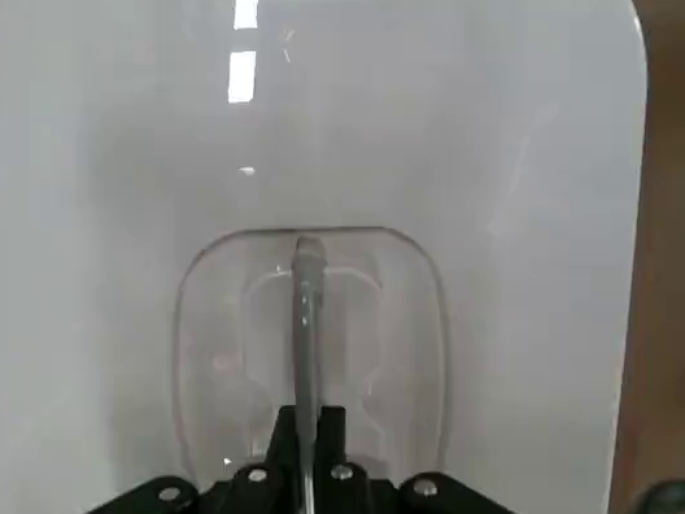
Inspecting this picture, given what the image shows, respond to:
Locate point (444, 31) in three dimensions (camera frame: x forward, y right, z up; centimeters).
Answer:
(14.7, 3.0, 6.7)

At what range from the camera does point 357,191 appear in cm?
15.7

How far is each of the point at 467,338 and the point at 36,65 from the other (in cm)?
15.5

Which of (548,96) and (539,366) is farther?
(539,366)

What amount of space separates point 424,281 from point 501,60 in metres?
0.07

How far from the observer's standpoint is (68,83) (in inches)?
5.55

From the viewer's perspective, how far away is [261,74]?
0.477 feet

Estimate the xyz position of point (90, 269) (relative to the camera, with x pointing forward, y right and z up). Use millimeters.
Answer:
(153, -77, -4)

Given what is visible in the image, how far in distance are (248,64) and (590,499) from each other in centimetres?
19.8

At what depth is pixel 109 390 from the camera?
0.16 m

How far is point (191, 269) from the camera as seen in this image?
15.7 centimetres

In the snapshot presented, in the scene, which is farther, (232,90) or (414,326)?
(414,326)

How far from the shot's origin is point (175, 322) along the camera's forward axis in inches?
6.28

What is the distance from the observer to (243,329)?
0.16m

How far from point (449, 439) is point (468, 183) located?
9.0cm

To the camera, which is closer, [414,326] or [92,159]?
[92,159]

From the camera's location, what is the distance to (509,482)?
0.19 m

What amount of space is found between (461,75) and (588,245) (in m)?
0.07

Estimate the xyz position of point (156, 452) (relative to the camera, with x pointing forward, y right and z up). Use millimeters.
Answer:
(168, -62, -65)

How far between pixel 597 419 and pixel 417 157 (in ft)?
0.39

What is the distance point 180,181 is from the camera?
0.15 meters
